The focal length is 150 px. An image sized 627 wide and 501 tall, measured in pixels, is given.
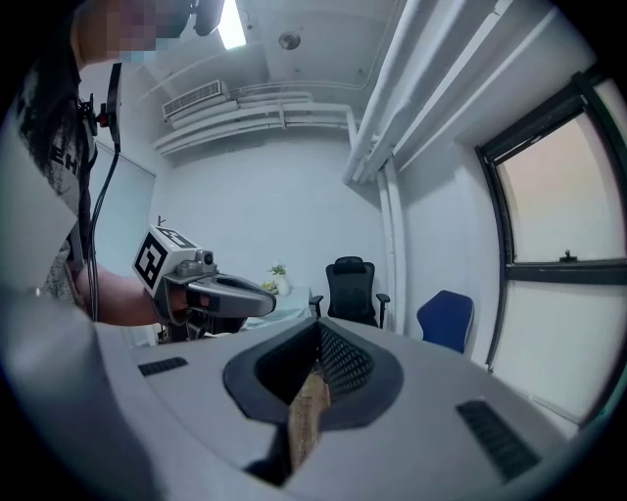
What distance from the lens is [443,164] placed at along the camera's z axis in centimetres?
80.1

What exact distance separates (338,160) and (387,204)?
3.105ft

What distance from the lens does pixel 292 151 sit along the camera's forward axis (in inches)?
70.35

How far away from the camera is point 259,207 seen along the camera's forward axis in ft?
5.689

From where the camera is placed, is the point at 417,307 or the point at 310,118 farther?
the point at 310,118

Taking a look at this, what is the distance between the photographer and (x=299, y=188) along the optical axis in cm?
176.5

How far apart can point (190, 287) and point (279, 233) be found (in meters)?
1.623

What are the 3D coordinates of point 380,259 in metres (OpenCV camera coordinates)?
(0.805, 0.157, 1.759)

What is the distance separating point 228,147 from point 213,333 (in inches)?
99.57

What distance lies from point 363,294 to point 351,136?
5.387 feet

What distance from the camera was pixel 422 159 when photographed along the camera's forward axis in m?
1.005

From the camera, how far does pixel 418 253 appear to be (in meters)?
1.220

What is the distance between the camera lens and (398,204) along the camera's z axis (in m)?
1.225

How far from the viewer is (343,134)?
1830mm

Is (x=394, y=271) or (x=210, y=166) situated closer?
(x=394, y=271)

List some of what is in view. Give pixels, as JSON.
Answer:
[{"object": "blue chair", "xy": [447, 321]}]

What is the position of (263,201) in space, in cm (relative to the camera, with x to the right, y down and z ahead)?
(-66.2, -57.7, 173.9)
